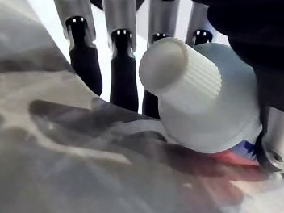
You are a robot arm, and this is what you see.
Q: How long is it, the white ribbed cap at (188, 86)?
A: 3.4 cm
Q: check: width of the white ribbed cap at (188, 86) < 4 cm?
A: yes
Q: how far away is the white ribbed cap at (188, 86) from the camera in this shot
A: 9.0 cm
